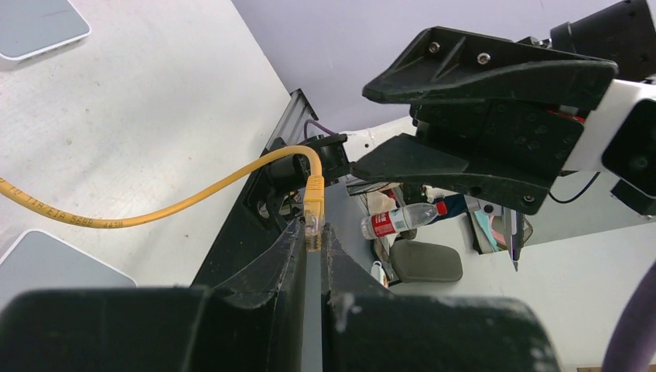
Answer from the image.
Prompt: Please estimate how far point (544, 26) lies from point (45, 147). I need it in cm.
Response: 81.5cm

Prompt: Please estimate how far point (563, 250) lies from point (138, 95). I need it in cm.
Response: 285.7cm

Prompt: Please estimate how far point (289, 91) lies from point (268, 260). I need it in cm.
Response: 78.1cm

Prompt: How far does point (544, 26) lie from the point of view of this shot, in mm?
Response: 648mm

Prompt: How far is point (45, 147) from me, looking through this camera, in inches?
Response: 11.7in

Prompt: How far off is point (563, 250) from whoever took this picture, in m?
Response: 2.411m

